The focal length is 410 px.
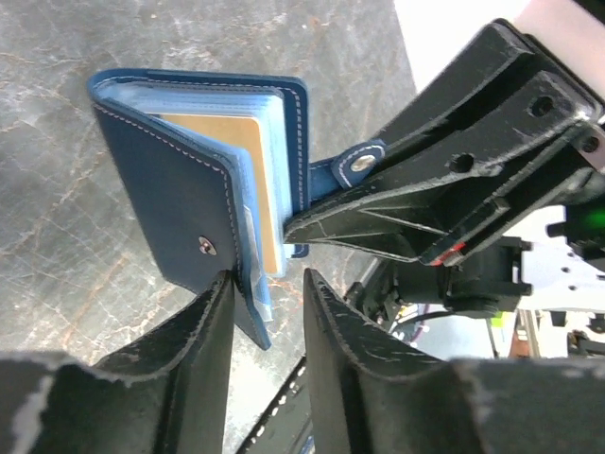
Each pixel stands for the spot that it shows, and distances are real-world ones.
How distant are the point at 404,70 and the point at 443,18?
0.324 ft

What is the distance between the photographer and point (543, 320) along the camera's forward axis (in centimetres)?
132.8

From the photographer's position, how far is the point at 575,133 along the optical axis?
0.16 meters

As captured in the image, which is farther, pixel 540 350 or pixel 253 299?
pixel 540 350

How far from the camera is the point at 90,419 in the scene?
0.05 m

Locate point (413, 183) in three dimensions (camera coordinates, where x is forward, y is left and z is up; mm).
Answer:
(172, -45, 18)

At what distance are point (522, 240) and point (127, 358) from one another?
0.45 metres

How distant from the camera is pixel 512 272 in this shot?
0.43 metres

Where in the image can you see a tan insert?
(255, 180)

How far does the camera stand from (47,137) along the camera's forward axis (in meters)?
0.21

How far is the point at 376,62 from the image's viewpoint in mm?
549

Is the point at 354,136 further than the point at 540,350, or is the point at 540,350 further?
the point at 540,350

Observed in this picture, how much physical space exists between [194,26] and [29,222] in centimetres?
18.5

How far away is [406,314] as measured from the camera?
1.808ft

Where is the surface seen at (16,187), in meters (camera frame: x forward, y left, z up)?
(0.193, 0.143, 0.020)

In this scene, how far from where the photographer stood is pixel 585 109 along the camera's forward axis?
5.87 inches

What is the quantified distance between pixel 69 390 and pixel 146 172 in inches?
4.18

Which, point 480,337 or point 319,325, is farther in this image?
point 480,337
